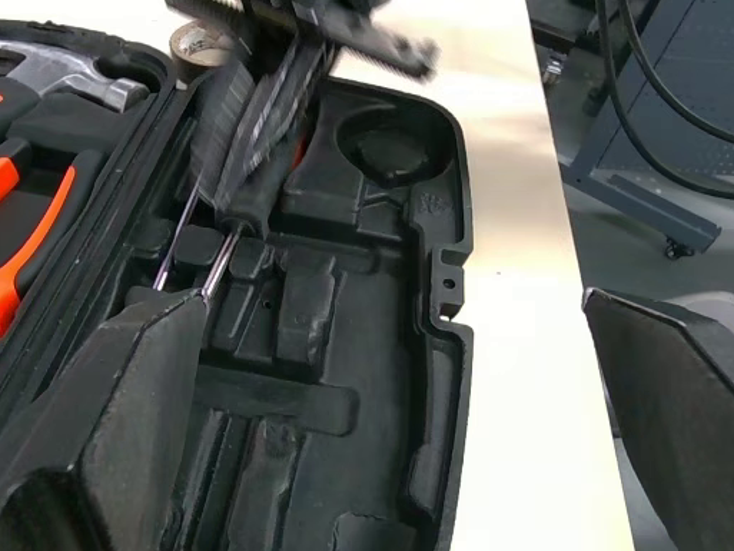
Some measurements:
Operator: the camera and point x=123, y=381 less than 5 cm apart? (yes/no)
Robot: No.
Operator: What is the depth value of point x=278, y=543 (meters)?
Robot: 0.168 m.
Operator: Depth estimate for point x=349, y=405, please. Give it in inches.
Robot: 8.4 in.
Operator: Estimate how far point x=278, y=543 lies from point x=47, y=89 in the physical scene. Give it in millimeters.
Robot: 240 mm.
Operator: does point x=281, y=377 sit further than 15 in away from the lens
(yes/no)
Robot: No.
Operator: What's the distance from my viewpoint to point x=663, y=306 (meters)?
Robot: 0.086 m.
